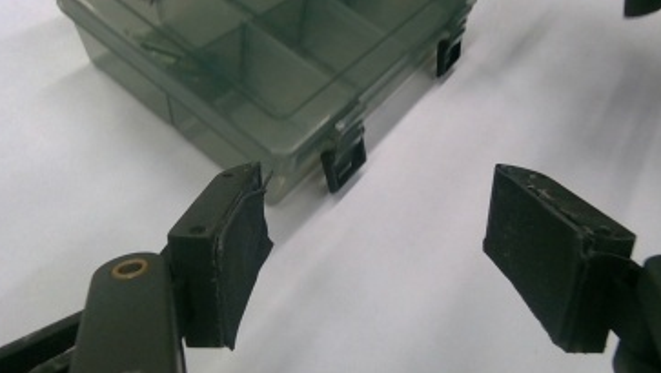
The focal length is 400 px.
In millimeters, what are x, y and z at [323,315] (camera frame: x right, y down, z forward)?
(-3, 54, 166)

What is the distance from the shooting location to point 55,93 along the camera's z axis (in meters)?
0.192

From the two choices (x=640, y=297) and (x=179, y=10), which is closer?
(x=640, y=297)

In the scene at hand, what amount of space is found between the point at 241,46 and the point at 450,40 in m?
0.129

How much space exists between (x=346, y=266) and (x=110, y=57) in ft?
0.481

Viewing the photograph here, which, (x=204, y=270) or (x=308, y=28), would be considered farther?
(x=308, y=28)

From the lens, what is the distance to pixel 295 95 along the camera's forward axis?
0.539 ft

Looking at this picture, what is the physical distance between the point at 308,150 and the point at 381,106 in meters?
0.090

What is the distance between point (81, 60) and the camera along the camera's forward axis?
0.672 ft

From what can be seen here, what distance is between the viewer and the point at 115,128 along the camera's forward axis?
0.189m

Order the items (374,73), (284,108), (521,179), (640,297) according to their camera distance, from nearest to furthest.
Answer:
(640,297), (521,179), (284,108), (374,73)

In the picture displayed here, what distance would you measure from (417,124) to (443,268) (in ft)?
0.289

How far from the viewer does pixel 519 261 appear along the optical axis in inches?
3.46

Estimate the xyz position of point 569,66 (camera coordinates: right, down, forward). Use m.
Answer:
(0.183, -0.092, 0.298)

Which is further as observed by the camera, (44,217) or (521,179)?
(44,217)

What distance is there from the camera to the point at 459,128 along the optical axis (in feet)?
0.784

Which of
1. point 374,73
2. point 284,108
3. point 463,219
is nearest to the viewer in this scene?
point 284,108

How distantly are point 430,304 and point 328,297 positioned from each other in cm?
4.7

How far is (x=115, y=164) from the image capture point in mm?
180

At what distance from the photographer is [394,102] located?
23.8 cm

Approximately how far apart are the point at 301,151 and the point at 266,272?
0.055 metres

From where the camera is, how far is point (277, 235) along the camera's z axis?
0.179 meters

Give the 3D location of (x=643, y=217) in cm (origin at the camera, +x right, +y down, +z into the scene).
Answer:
(19.0, 1.9, 23.4)
